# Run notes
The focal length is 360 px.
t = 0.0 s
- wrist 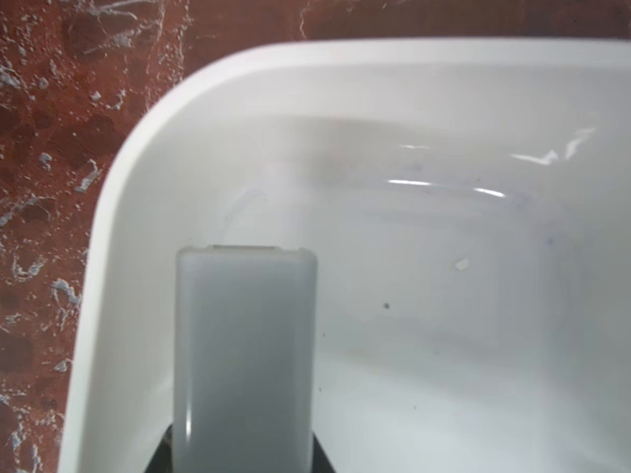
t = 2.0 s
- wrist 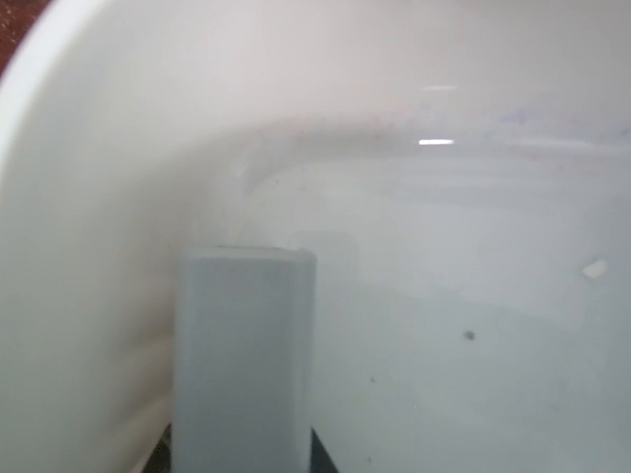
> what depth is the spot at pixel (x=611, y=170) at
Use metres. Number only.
0.101
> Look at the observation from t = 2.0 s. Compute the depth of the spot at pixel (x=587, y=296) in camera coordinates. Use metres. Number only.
0.101
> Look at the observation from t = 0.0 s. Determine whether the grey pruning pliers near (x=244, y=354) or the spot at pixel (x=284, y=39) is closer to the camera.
grey pruning pliers near (x=244, y=354)
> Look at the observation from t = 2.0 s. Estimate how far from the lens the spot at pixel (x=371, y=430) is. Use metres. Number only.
0.100
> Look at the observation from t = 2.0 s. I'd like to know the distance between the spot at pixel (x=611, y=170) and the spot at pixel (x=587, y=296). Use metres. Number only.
0.028
